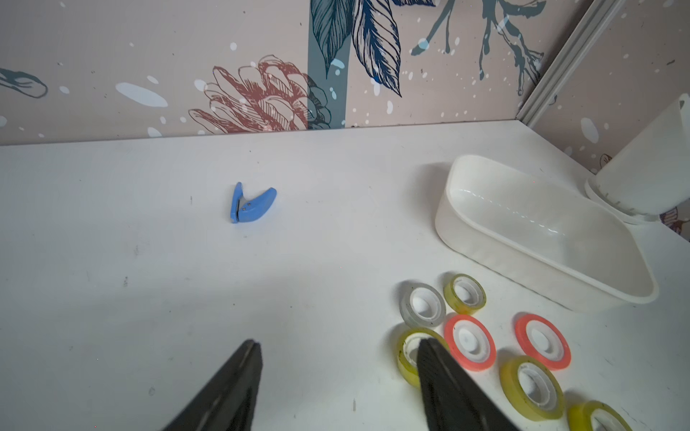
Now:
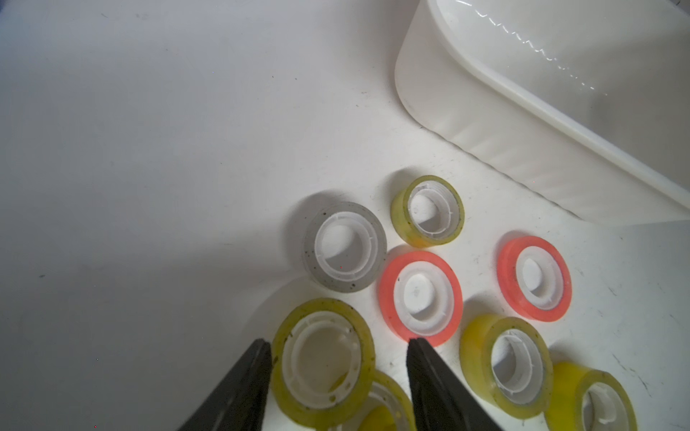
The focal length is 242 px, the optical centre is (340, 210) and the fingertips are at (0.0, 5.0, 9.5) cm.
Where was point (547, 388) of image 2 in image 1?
[561, 403]
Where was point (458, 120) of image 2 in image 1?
[472, 247]
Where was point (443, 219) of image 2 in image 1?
[474, 298]
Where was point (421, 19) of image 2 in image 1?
[444, 198]
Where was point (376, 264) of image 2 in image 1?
[441, 317]
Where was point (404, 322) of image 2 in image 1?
[463, 353]
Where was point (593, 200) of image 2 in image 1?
[564, 293]
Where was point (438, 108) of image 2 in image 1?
[460, 241]
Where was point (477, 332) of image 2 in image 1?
[508, 366]
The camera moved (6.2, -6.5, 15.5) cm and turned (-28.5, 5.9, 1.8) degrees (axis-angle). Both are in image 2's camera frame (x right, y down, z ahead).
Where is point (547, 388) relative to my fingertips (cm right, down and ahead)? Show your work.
In image 1: (561, 403)
Lens distortion: small
Corrected for the turn = (561, 403) rotated by (28.5, -5.9, -1.8) degrees = (486, 242)
Shift in y = 242 - 388 = -146 px
Pixels from centre = 242 - 210 = 32 px
Depth = (focal length · move down - pixels from centre · move ahead) / shift = (242 · (-6.5) - 32 · 15.5) / (-146) = (-1573 - 496) / (-146) = -2069 / (-146) = 14.2 cm
Right of the camera ≈ 12.1 cm
Down from the camera ≈ 9.8 cm
From the fingertips = (right, down, depth) - fingertips = (12.1, 9.8, 14.2) - (0.0, 5.0, 9.5) = (12.1, 4.8, 4.7) cm
Between the fingers? no
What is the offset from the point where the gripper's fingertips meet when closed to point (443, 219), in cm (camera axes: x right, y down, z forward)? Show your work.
In image 1: (474, 298)
Lens distortion: small, but non-square pixels can throw off triangulation
Depth ≈ 16.1 cm
Right of the camera = (x - centre x) · depth / focal length = (443 - 340) · 16.1 / 242 = 6.9 cm
Down from the camera = (y - centre y) · depth / focal length = (219 - 210) · 16.1 / 242 = 0.6 cm
From the fingertips = (right, down, depth) - fingertips = (6.9, 0.6, 16.1) - (0.0, 5.0, 9.5) = (6.9, -4.4, 6.6) cm
Between the fingers? no
